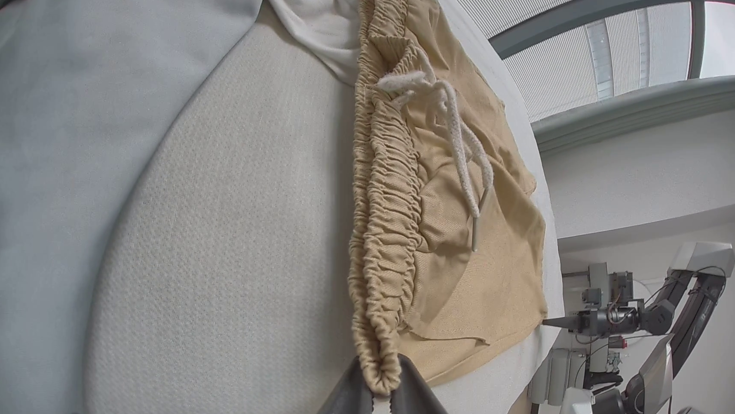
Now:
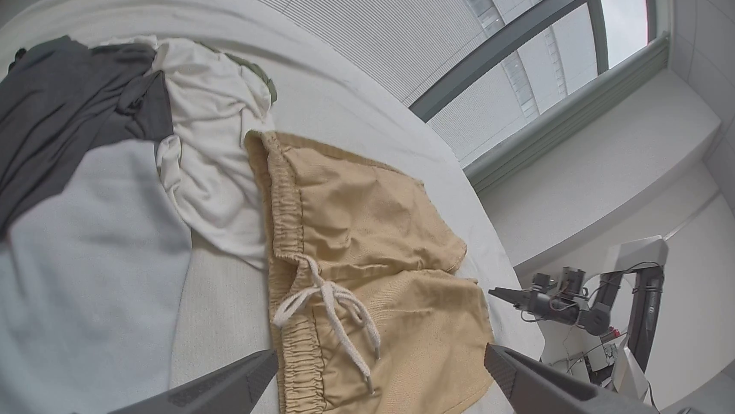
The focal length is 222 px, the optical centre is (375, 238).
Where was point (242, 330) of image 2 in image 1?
[297, 123]
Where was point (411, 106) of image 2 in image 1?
[488, 39]
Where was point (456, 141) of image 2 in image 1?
[526, 91]
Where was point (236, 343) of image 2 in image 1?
[285, 138]
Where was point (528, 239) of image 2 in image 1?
[574, 217]
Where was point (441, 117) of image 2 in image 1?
[515, 61]
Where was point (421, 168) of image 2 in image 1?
[500, 91]
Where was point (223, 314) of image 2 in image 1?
[277, 98]
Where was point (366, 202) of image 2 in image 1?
[459, 76]
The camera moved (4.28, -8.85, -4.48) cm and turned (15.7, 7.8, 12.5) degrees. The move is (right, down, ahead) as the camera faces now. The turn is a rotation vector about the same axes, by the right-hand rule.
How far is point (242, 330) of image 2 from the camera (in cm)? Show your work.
Match in image 1: (297, 123)
Lens distortion: too large to triangulate
Depth ≈ 15.0 cm
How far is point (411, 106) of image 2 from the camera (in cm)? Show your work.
Match in image 1: (488, 39)
Lens distortion: too large to triangulate
Depth ≈ 138.7 cm
